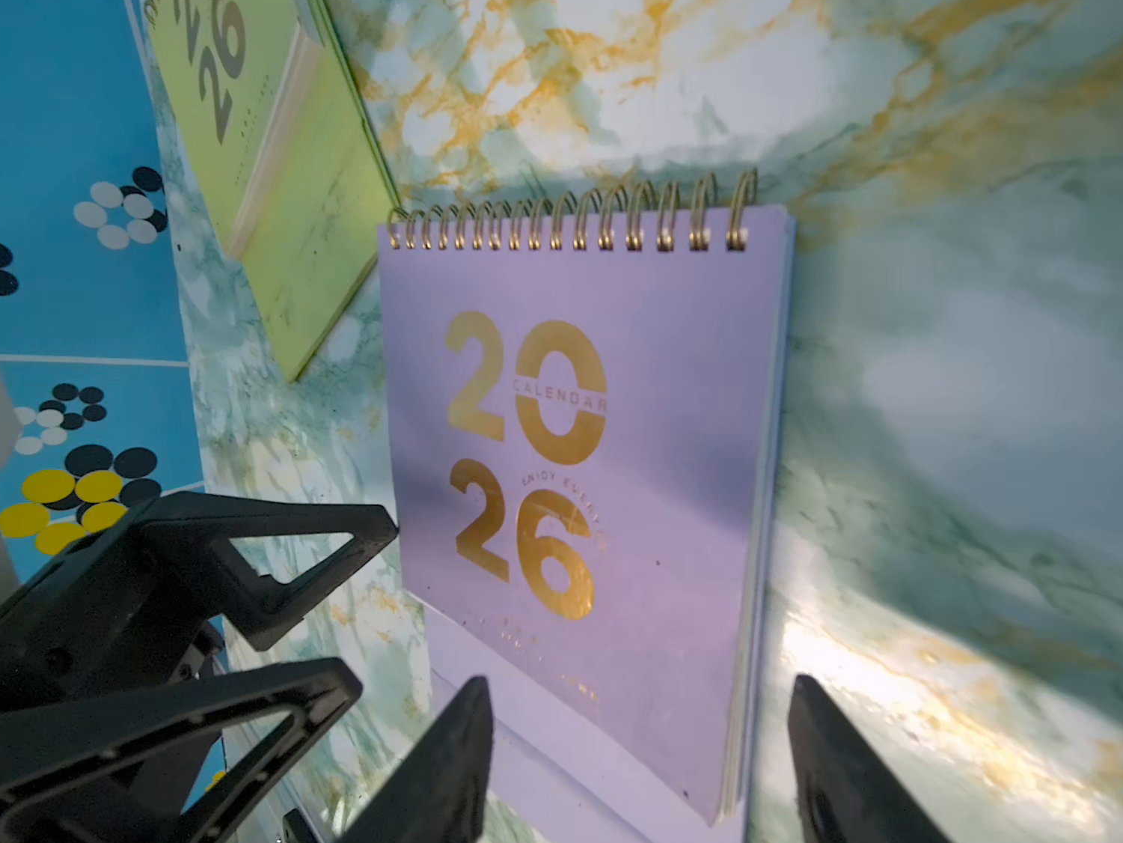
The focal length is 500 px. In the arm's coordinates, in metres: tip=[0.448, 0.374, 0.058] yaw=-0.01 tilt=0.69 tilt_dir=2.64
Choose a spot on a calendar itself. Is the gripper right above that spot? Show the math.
Calendar itself: pixel (586, 323)
Where the gripper would land: (709, 625)
Offset right in the image ≈ -0.036 m
Offset up in the image ≈ 0.068 m
Image right, in the arm's axes = (cos(yaw), sin(yaw)) = (cos(-0.01), sin(-0.01)) = (1.000, -0.010)
Image up, in the arm's axes = (-sin(yaw), cos(yaw)) = (0.010, 1.000)
Move = offset right × image right + offset up × image up = -0.036 × (1.000, -0.010) + 0.068 × (0.010, 1.000) = (-0.035, 0.068) m
New position = tip + move = (0.448, 0.374) + (-0.035, 0.068) = (0.413, 0.442) m
Length of the move = √((-0.035)² + 0.068²) = 0.076 m
Lined up (within 0.02 m)? 0.076 ≥ 0.02, so no
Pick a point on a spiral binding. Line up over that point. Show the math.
Spiral binding: pixel (610, 201)
Where the gripper would land: (709, 625)
Offset right in the image ≈ -0.032 m
Offset up in the image ≈ 0.096 m
Image right, in the arm's axes = (cos(yaw), sin(yaw)) = (cos(-0.01), sin(-0.01)) = (1.000, -0.010)
Image up, in the arm's axes = (-sin(yaw), cos(yaw)) = (0.010, 1.000)
Move = offset right × image right + offset up × image up = -0.032 × (1.000, -0.010) + 0.096 × (0.010, 1.000) = (-0.031, 0.096) m
New position = tip + move = (0.448, 0.374) + (-0.031, 0.096) = (0.417, 0.470) m
Length of the move = √((-0.031)² + 0.096²) = 0.101 m
Lined up already (within 0.02 m)? 0.101 ≥ 0.02, so no
